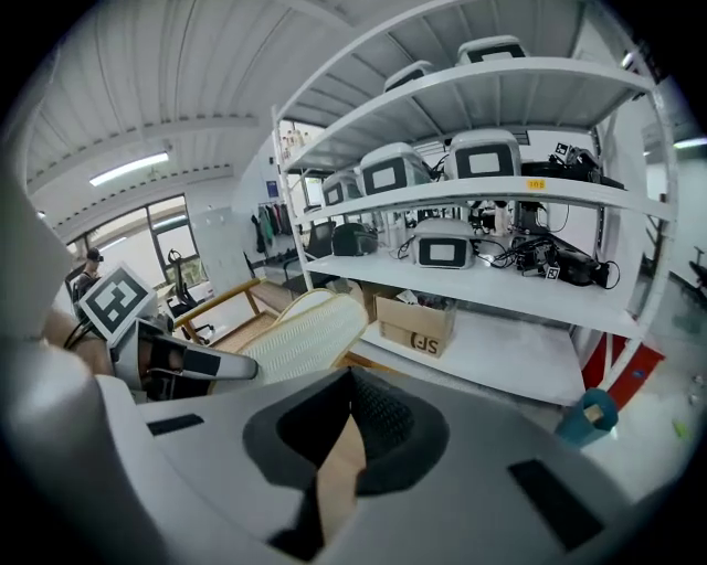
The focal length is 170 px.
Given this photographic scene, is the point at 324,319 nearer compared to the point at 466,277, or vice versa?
the point at 324,319

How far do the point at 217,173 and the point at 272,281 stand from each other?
2.838 metres

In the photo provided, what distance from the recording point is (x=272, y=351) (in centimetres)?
18.6

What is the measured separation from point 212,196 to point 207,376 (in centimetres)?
443.1

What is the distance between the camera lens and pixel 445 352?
0.849 m

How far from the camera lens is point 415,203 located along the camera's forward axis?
108.8 centimetres

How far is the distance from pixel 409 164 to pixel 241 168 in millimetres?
3969

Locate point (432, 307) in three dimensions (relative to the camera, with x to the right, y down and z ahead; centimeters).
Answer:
(47.4, 11.7, 91.9)

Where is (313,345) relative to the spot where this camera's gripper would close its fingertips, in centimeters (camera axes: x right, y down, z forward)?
(-4.5, 2.6, 10.9)

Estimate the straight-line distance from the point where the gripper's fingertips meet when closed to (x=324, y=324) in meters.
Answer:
0.136

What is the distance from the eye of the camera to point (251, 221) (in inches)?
136.18

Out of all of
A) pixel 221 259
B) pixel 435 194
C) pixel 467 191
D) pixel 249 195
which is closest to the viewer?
pixel 467 191

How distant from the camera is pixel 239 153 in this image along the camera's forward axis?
235.6 cm

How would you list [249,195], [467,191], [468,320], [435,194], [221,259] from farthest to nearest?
1. [249,195]
2. [221,259]
3. [468,320]
4. [435,194]
5. [467,191]

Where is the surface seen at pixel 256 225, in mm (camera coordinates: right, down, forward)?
(-2215, -1449, 3480)

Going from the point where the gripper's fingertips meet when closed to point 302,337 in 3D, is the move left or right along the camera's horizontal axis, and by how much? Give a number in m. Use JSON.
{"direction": "left", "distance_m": 0.059}

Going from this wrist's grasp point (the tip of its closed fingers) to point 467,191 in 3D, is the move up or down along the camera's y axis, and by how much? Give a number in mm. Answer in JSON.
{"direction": "up", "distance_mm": 366}

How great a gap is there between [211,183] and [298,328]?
452.2 cm

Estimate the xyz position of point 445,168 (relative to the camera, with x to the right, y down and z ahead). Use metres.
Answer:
(0.416, -0.527, 0.588)

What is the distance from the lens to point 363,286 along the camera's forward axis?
1066mm

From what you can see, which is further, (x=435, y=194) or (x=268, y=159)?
(x=268, y=159)

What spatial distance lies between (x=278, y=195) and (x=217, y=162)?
66.55 inches

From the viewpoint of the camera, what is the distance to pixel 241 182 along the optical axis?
3117 millimetres

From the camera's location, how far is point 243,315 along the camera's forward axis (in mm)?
2121

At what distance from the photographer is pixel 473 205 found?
2.885 feet

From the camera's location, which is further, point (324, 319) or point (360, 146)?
point (360, 146)

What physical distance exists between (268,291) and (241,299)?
630 mm
